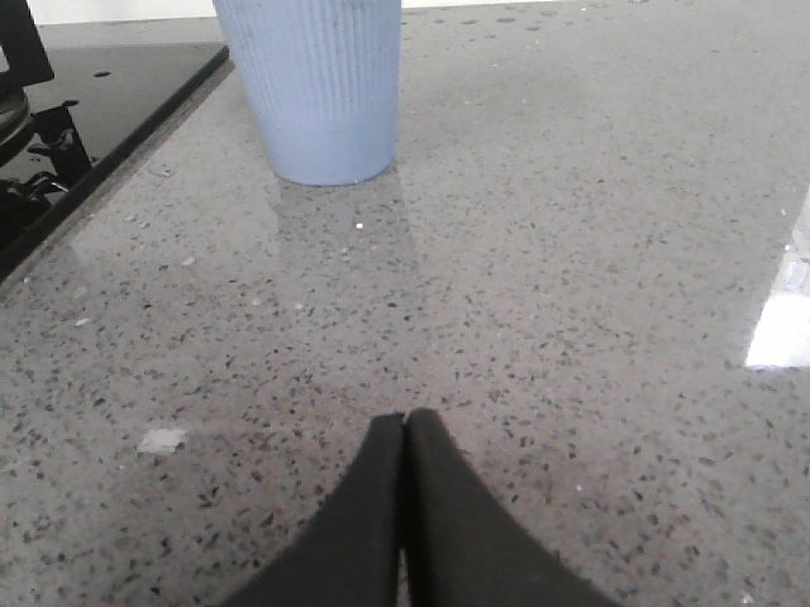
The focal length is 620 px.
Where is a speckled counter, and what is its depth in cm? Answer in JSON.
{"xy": [570, 253], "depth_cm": 21.9}
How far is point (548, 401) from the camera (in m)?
0.17
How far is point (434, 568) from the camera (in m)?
0.07
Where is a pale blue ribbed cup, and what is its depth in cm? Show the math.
Location: (318, 82)
Edges: (247, 92), (398, 92)
Span in pixels = 398 − 247 = 151 px
True span ≈ 6.2 cm
Depth = focal length × true span / span in pixels = 620 × 6.2 / 151 = 25.5 cm
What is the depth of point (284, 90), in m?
0.24
